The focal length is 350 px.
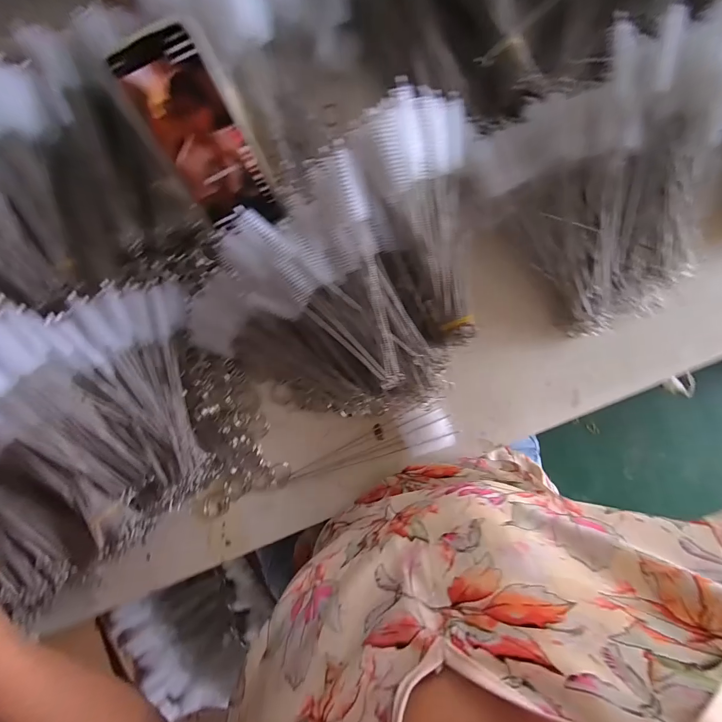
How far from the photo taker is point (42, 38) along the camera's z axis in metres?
0.334

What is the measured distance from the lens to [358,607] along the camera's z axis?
0.214m

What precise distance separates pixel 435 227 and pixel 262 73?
0.242m

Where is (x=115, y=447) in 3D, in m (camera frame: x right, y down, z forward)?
(-0.247, 0.088, 0.353)

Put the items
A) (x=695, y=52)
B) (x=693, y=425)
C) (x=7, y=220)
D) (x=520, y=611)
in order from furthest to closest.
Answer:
(x=693, y=425), (x=7, y=220), (x=695, y=52), (x=520, y=611)

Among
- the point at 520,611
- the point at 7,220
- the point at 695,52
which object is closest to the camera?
the point at 520,611

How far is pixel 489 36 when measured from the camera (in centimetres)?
33.9

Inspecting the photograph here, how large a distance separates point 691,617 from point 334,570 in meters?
0.196

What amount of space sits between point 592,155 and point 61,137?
1.684ft

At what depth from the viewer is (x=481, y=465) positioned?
345mm

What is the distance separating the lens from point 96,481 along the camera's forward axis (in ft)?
1.165

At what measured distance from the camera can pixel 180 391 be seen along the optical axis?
1.200ft

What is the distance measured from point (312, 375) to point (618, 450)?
1.098 metres

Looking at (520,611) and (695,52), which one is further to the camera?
(695,52)

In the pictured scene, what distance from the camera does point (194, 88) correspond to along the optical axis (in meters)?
0.295

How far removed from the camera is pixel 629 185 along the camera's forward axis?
31.7cm

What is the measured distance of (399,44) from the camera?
1.155 feet

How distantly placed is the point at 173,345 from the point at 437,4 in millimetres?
420

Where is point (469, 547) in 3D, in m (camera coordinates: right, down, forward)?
(0.068, 0.117, 0.215)

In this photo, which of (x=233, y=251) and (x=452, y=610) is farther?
(x=233, y=251)

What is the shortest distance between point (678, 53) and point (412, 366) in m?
0.316

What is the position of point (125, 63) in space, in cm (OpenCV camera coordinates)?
(-17.9, -22.6, 27.3)

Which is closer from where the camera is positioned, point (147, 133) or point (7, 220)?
point (147, 133)
